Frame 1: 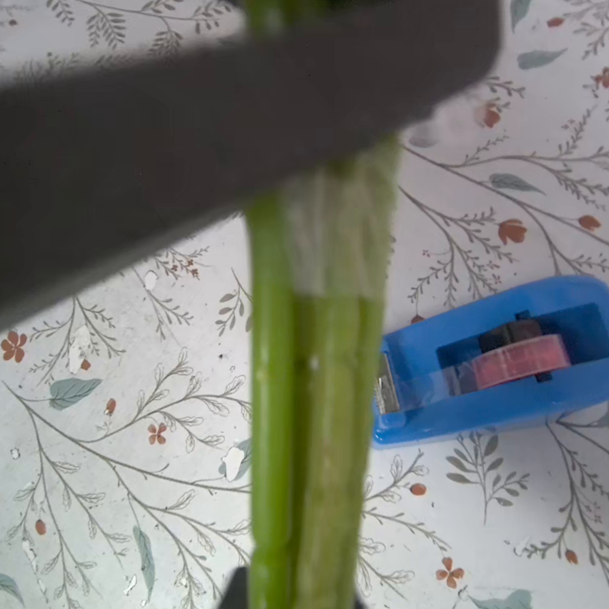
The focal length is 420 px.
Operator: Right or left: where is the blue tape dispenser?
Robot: right
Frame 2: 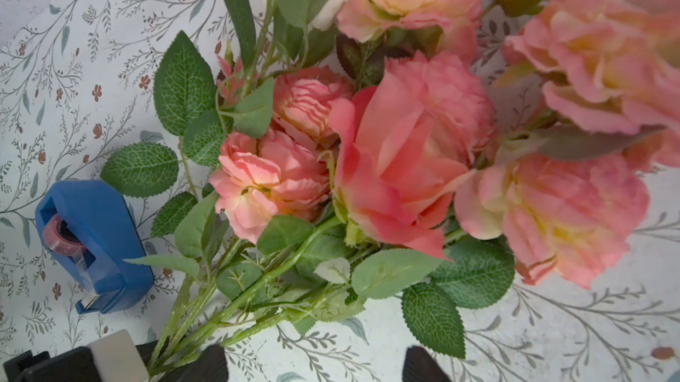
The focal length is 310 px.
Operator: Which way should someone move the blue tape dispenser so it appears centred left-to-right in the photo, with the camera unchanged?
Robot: right
